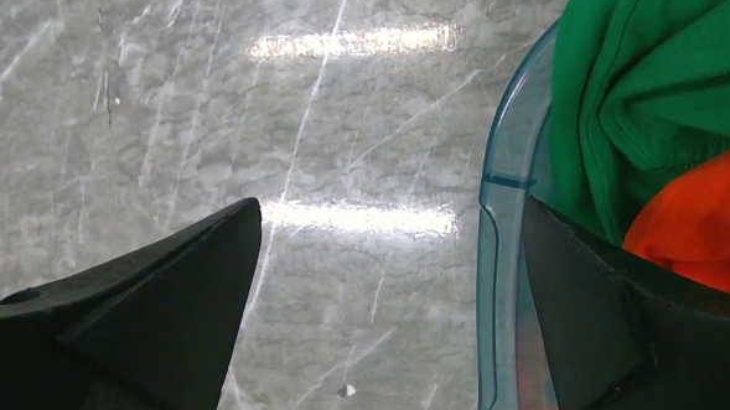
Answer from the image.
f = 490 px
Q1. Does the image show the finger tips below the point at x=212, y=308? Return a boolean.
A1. False.

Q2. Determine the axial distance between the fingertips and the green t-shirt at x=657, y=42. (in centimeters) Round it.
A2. 4 centimeters.

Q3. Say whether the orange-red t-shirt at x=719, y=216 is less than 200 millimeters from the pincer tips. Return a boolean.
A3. True

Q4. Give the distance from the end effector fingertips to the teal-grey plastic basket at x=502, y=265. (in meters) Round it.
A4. 0.05 meters.

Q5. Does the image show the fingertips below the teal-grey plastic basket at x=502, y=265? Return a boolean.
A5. False.

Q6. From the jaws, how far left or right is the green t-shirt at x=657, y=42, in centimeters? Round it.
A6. Right by 8 centimeters.

